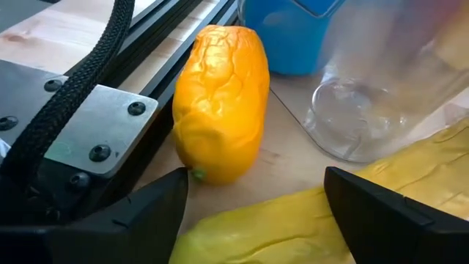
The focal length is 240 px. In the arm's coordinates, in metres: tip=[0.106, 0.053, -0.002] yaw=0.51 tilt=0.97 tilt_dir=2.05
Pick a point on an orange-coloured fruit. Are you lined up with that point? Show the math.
Orange-coloured fruit: at (220, 103)
Where the gripper would land, going straight down: (253, 195)
Error right in the picture: about -0.017 m
Error up in the picture: about 0.020 m
Picture right, in the arm's axes = (cos(yaw), sin(yaw)) = (cos(0.51), sin(0.51)) = (0.873, 0.488)
Picture up, in the arm's axes = (-sin(yaw), cos(yaw)) = (-0.488, 0.873)
Move = error right * picture right + error up * picture up = -0.017 * (0.873, 0.488) + 0.020 * (-0.488, 0.873) = (-0.025, 0.009) m
New position = tip + move = (0.106, 0.053) + (-0.025, 0.009) = (0.081, 0.062) m
Distance to move = sqrt((-0.025)^2 + 0.009^2) = 0.027 m
Lined up (within 0.02 m)? 0.027 >= 0.02, so no
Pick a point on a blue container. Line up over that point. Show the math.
Blue container: at (293, 37)
Where the gripper would land, going straight down: (253, 195)
Error right in the picture: about 0.028 m
Error up in the picture: about 0.098 m
Picture right, in the arm's axes = (cos(yaw), sin(yaw)) = (cos(0.51), sin(0.51)) = (0.873, 0.488)
Picture up, in the arm's axes = (-sin(yaw), cos(yaw)) = (-0.488, 0.873)
Move = error right * picture right + error up * picture up = 0.028 * (0.873, 0.488) + 0.098 * (-0.488, 0.873) = (-0.023, 0.099) m
New position = tip + move = (0.106, 0.053) + (-0.023, 0.099) = (0.083, 0.152) m
Distance to move = sqrt((-0.023)^2 + 0.099^2) = 0.102 m
Lined up already (within 0.02 m)? 0.102 >= 0.02, so no
